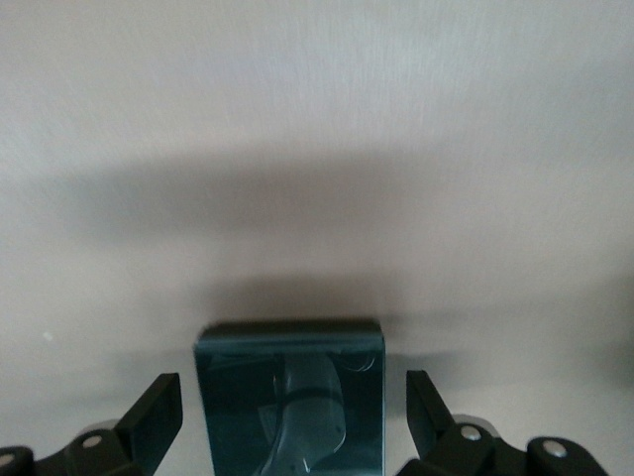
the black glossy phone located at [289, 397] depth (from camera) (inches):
5.5
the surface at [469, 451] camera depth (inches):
3.8
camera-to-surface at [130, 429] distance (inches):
4.5
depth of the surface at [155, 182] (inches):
5.4
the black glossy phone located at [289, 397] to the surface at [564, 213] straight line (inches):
4.7
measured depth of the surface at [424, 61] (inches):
4.9
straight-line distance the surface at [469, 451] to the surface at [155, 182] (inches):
5.1
